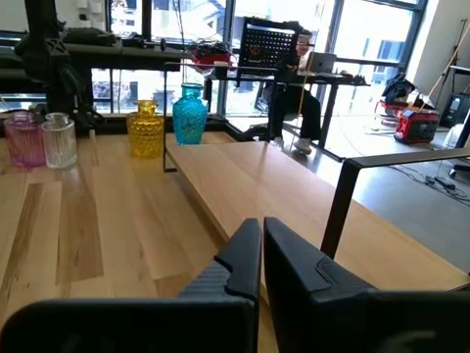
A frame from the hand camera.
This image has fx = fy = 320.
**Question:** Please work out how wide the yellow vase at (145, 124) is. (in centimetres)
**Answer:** about 6.5 centimetres

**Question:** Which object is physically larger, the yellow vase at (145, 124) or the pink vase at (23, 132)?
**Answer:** the yellow vase

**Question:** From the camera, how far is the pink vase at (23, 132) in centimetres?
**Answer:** about 49.7 centimetres

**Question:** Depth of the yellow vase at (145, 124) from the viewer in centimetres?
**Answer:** about 58.9 centimetres

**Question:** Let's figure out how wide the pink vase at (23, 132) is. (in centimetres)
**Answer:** about 5.2 centimetres

